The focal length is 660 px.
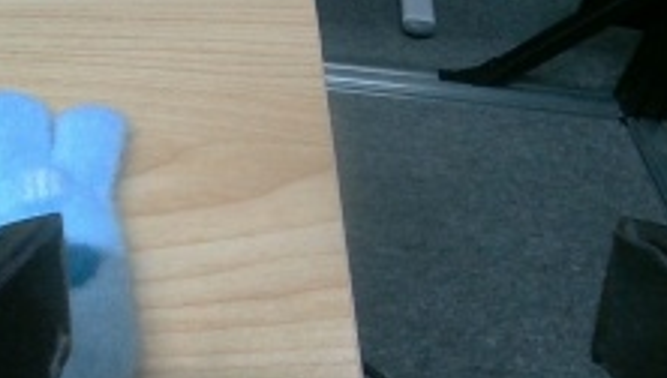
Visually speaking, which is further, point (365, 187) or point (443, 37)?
point (443, 37)

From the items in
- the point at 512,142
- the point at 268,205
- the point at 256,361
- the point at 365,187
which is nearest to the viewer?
the point at 256,361

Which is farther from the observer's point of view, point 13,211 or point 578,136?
point 578,136

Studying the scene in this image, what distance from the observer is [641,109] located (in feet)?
4.204

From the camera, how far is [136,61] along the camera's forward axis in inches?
8.11

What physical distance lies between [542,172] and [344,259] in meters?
1.064

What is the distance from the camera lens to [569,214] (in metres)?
1.092

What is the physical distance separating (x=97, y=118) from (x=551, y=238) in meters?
0.966

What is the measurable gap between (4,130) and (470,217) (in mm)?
943

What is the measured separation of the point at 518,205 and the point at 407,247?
0.729ft

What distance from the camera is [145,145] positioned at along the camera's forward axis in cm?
17.8

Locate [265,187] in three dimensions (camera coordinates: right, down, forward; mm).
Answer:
(-18, 0, 172)

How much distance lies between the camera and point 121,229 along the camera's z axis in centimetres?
14.6

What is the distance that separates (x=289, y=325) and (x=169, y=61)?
10.6 centimetres

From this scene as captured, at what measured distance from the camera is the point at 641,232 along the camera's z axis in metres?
0.088

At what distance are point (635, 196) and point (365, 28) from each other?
62.8cm

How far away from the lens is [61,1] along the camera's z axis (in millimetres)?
226

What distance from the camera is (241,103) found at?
0.197 m

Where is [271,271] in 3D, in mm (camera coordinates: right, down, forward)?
(-15, 20, 153)

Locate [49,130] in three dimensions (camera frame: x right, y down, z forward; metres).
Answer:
(-0.074, -0.015, 0.165)

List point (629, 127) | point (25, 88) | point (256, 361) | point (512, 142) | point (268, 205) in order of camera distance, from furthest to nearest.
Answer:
point (629, 127), point (512, 142), point (25, 88), point (268, 205), point (256, 361)

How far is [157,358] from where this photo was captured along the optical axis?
5.16 inches

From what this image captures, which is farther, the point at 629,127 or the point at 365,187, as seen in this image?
the point at 629,127
